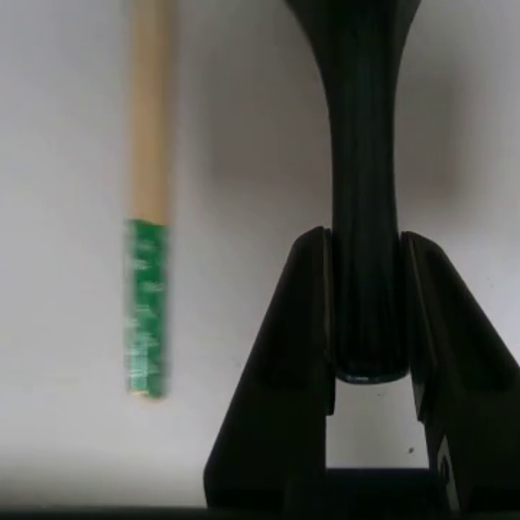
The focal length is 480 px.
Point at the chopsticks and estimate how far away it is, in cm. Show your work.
Location: (149, 217)
Opposite edges: (128, 198), (169, 199)
Size in pixels = √((169 - 128)² + (199 - 198)²) = 41 px
Physical size ≈ 1.7 cm
Distance = focal length · physical size / size in pixels = 480 · 1.7 / 41 = 19.9 cm
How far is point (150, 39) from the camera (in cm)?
18.2
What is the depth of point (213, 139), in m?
0.190
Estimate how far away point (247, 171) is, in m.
0.193
